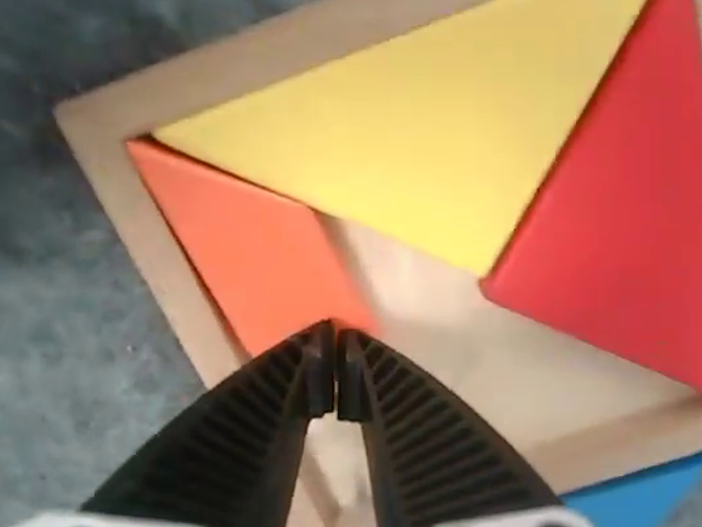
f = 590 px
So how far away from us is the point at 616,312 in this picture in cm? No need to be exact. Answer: roughly 12 centimetres
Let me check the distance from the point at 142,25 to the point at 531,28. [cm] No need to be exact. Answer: roughly 7 centimetres
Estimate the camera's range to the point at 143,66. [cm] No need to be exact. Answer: roughly 11 centimetres
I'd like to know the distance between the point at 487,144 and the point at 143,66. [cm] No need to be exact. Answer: roughly 6 centimetres
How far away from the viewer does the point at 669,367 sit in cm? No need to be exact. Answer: roughly 13 centimetres
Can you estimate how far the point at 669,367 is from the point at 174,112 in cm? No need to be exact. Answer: roughly 11 centimetres
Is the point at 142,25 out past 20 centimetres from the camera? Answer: no
